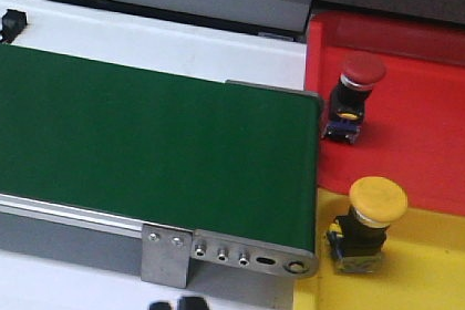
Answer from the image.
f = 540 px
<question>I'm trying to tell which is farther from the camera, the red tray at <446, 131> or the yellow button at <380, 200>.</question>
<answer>It would be the red tray.</answer>
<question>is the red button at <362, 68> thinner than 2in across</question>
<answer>yes</answer>
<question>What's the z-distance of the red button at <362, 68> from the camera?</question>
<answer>Close to 44.7cm.</answer>
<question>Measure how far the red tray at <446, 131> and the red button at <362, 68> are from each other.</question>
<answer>Around 13.0cm.</answer>
